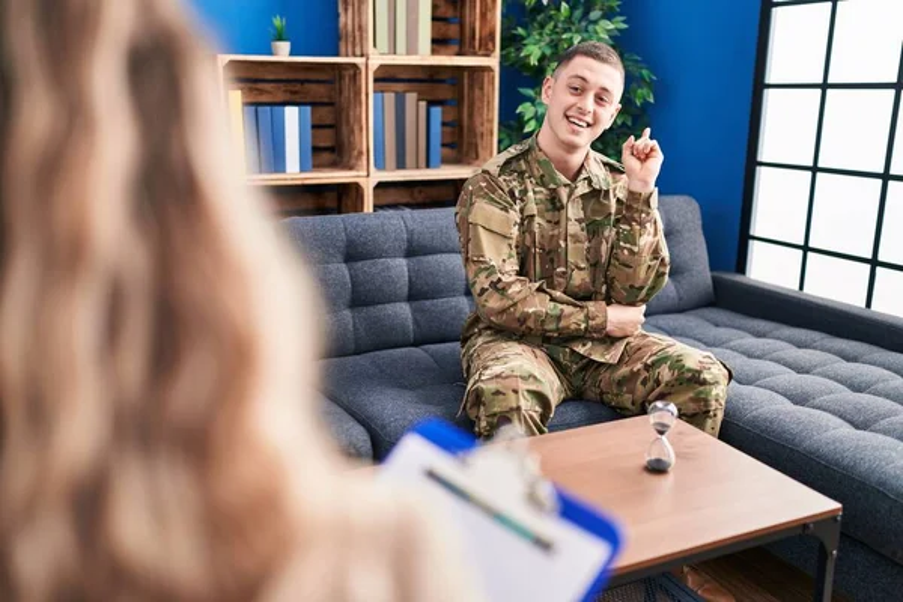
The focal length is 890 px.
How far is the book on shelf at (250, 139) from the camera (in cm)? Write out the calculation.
Opposite edges: (248, 105), (254, 173)
True size ≈ 24.5 cm
Apparent size = √((254 - 248)² + (173 - 105)²) = 68 px
Depth = focal length · true size / apparent size = 890 · 24.5 / 68 = 320.7 cm
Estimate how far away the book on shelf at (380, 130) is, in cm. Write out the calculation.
Opposite edges: (378, 92), (379, 169)
True size ≈ 29.6 cm
Apparent size = √((379 - 378)² + (169 - 92)²) = 77 px
Depth = focal length · true size / apparent size = 890 · 29.6 / 77 = 342.1 cm
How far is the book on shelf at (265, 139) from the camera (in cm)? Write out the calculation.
Opposite edges: (263, 106), (267, 172)
True size ≈ 24.1 cm
Apparent size = √((267 - 263)² + (172 - 106)²) = 66 px
Depth = focal length · true size / apparent size = 890 · 24.1 / 66 = 325.0 cm
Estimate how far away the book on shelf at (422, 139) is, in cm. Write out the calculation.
Opposite edges: (422, 100), (421, 168)
True size ≈ 26.8 cm
Apparent size = √((422 - 421)² + (168 - 100)²) = 68 px
Depth = focal length · true size / apparent size = 890 · 26.8 / 68 = 350.8 cm
